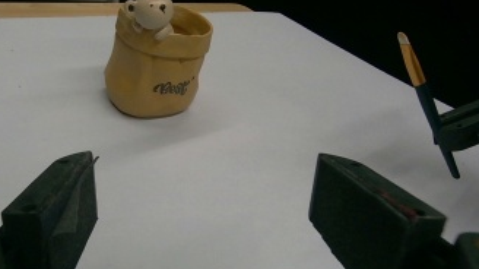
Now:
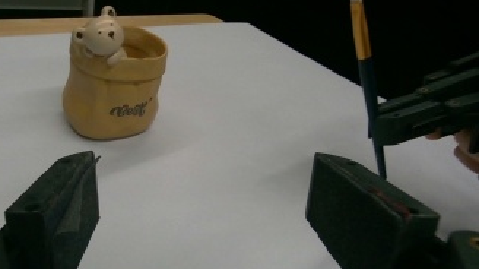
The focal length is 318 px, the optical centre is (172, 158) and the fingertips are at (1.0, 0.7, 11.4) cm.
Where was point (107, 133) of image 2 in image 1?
[148, 111]
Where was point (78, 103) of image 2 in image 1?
[122, 79]
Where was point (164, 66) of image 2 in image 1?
[208, 45]
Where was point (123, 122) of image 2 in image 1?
[165, 99]
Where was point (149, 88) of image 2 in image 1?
[193, 66]
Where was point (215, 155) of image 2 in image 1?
[253, 138]
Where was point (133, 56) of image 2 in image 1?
[180, 32]
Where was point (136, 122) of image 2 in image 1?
[177, 100]
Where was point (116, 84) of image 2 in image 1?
[161, 60]
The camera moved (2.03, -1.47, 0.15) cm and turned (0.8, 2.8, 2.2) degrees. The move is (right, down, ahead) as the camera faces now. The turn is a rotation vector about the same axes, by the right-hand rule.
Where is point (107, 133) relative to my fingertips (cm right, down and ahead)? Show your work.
Same point in image 1: (148, 111)
Lens distortion: small
Without the rotation = (148, 111) rotated by (-0.8, -2.8, -2.2) degrees = (131, 117)
Parallax in x = 131 − 107 = 24 px
Pixels from centre = 131 − 172 = -41 px
Depth = (focal length × move right − pixels from centre × move ahead) / parallax = (318 × 2.03 − (-41) × 0.15) / 24 = (645.54 − (-6.15)) / 24 = 651.69 / 24 = 27.2 cm
Right of the camera = (x − centre x) × depth / focal length = (107 − 172) × 27.2 / 318 = -5.6 cm
Down from the camera = (y − centre y) × depth / focal length = (133 − 158) × 27.2 / 318 = -2.1 cm
From the fingertips = (right, down, depth) − fingertips = (-5.6, -2.1, 27.2) − (1.0, 0.7, 11.4) = (-6.6, -2.8, 15.8) cm
If I closed now, would that point be between the fingertips? no
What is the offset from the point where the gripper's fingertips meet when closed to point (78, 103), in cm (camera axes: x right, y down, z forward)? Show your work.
Same point in image 1: (122, 79)
Lens distortion: small
Without the rotation = (122, 79) rotated by (-0.8, -2.8, -2.2) degrees = (103, 85)
Parallax in x = 103 − 78 = 25 px
Pixels from centre = 103 − 172 = -69 px
Depth = (focal length × move right − pixels from centre × move ahead) / parallax = (318 × 2.03 − (-69) × 0.15) / 25 = (645.54 − (-10.35)) / 25 = 655.89 / 25 = 26.2 cm
Right of the camera = (x − centre x) × depth / focal length = (78 − 172) × 26.2 / 318 = -7.7 cm
Down from the camera = (y − centre y) × depth / focal length = (103 − 158) × 26.2 / 318 = -4.5 cm
From the fingertips = (right, down, depth) − fingertips = (-7.7, -4.5, 26.2) − (1.0, 0.7, 11.4) = (-8.7, -5.2, 14.8) cm
If I closed now, would that point be between the fingertips? no
